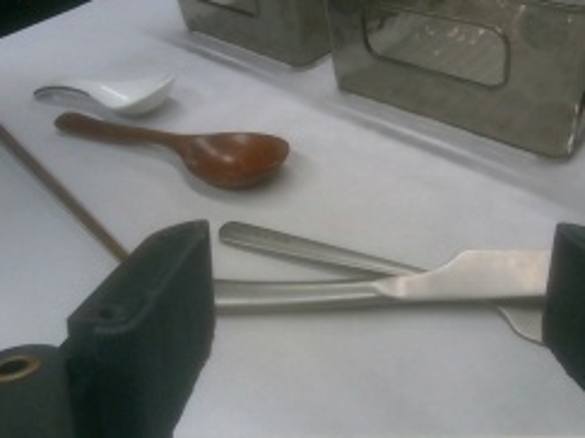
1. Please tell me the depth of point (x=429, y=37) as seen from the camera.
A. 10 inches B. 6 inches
A
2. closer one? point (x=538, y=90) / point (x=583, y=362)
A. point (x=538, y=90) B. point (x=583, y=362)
B
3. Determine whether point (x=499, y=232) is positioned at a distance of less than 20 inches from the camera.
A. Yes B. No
A
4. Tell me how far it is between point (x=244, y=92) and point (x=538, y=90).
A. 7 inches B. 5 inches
A
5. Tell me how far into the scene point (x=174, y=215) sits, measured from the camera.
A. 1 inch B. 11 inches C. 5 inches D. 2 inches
B
